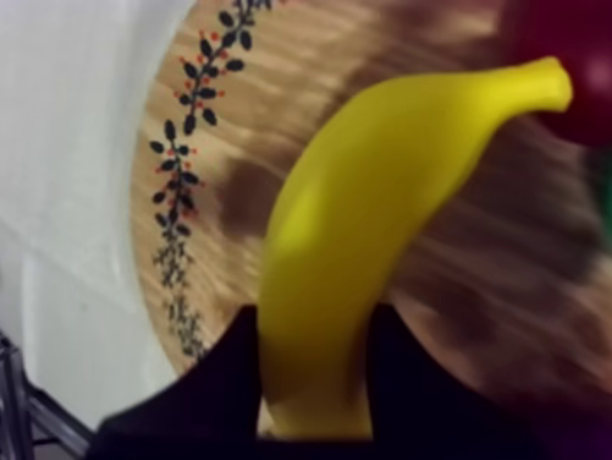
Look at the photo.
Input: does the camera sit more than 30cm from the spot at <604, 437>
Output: no
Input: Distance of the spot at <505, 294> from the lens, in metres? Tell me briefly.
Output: The spot at <505, 294> lies at roughly 0.170m from the camera.
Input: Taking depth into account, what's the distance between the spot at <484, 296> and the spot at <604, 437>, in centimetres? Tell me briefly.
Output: The segment joining the spot at <484, 296> and the spot at <604, 437> has a length of 7.8cm.
